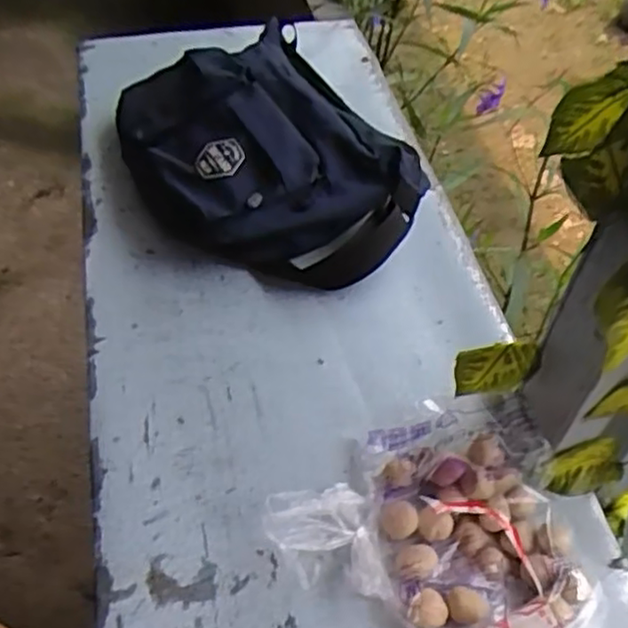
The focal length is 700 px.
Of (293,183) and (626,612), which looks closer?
(626,612)

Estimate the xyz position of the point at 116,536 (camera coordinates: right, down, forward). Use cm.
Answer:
(-15.6, 17.7, 55.0)

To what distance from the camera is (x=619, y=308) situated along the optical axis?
14.89 inches

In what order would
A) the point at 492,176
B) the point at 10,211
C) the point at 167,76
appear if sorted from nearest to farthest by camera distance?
the point at 167,76 → the point at 10,211 → the point at 492,176

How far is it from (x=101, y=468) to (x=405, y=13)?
1.13 meters

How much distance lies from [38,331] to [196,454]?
1.13 metres

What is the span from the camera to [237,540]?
55.1 centimetres

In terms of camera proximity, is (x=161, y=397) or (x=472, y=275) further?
(x=472, y=275)

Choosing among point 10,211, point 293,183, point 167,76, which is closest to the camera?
point 293,183

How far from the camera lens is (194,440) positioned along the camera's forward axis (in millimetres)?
609

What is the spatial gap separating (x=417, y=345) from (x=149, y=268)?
0.29 meters

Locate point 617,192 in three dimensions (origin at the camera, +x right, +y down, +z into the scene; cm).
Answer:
(19.0, -7.6, 43.2)

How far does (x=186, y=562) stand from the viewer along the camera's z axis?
53.9 centimetres

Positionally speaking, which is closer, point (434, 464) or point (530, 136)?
point (434, 464)

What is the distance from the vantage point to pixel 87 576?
1.27 metres

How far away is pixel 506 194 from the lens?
2.26m

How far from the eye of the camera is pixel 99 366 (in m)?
0.65

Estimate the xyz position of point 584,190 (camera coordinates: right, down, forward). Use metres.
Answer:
(0.167, -0.076, 0.429)

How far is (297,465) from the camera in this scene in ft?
1.95

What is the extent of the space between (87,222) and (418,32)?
0.94m

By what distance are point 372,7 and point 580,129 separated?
1053 mm

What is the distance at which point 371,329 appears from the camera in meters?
0.69

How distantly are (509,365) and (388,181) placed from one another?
0.24 meters
